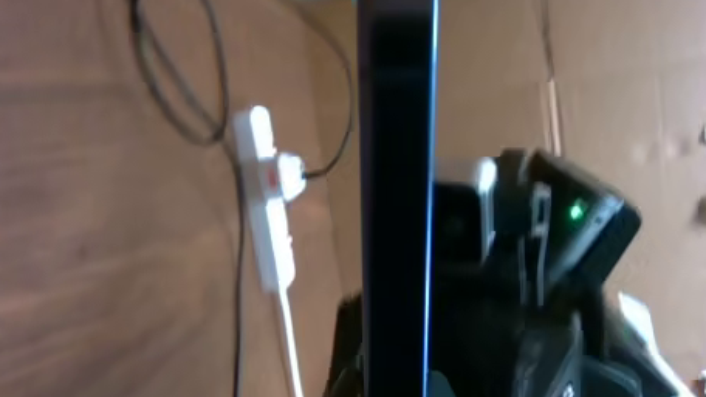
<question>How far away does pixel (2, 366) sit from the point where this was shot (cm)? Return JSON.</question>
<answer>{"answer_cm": 25.2}</answer>
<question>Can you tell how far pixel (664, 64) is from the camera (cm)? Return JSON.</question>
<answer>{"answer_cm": 85.2}</answer>
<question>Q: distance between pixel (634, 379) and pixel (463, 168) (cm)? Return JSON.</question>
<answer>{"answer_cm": 17.3}</answer>
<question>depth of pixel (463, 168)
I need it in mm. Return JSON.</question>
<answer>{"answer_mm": 198}</answer>
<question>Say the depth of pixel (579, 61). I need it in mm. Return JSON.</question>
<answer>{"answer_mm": 878}</answer>
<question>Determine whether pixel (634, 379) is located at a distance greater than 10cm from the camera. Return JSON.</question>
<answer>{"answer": true}</answer>
